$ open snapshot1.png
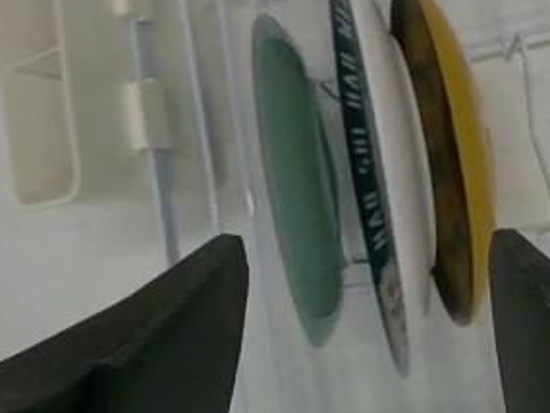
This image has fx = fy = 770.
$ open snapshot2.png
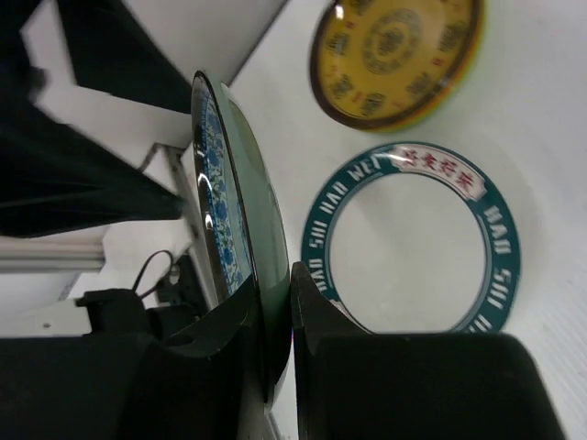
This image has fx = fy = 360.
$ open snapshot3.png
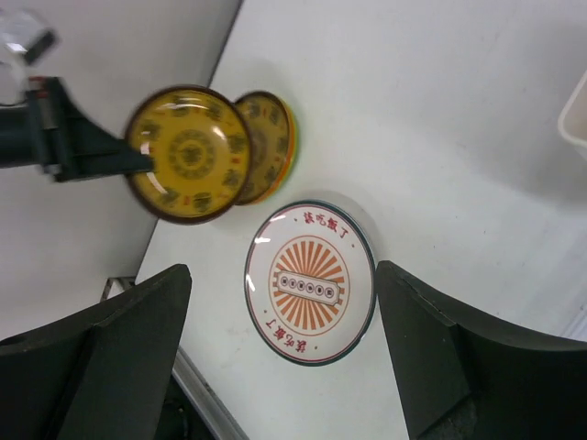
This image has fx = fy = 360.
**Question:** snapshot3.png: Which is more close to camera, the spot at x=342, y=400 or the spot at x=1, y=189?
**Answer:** spot at x=342, y=400

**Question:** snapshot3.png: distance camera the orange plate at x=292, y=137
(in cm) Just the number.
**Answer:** 43.0

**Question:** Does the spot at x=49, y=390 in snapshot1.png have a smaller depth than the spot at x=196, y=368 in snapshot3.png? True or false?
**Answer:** true

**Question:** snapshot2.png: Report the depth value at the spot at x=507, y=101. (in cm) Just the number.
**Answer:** 25.7

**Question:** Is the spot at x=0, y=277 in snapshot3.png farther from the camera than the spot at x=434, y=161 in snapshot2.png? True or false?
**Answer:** true

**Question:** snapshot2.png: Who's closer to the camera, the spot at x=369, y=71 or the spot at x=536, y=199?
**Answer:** spot at x=536, y=199

